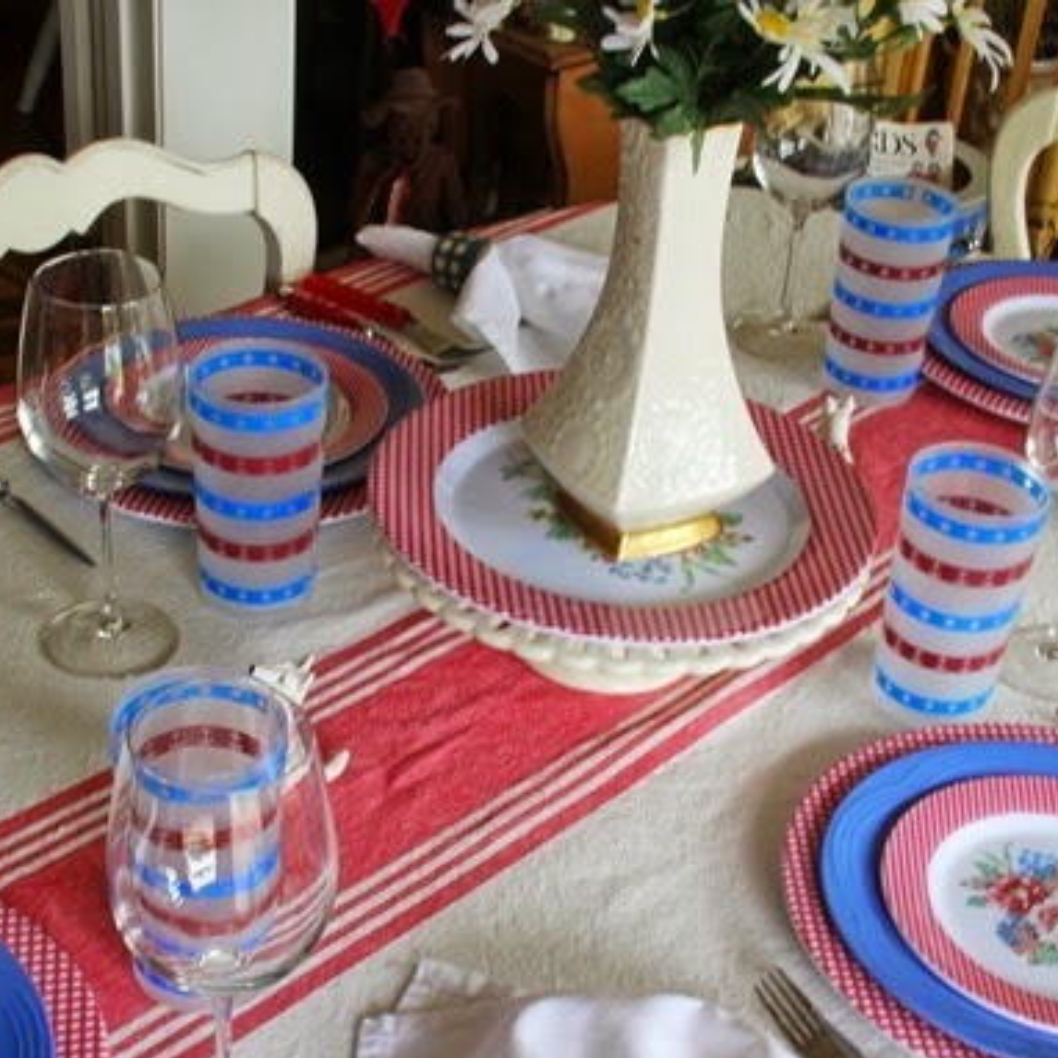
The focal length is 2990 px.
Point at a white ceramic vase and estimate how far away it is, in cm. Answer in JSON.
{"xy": [657, 353], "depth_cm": 156.6}
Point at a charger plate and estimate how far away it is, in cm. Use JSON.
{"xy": [1028, 1053], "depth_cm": 135.1}
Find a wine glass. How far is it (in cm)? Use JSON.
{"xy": [217, 912], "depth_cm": 124.3}
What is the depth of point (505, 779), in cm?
153.2
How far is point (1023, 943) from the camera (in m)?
1.425
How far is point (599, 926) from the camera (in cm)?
143.9
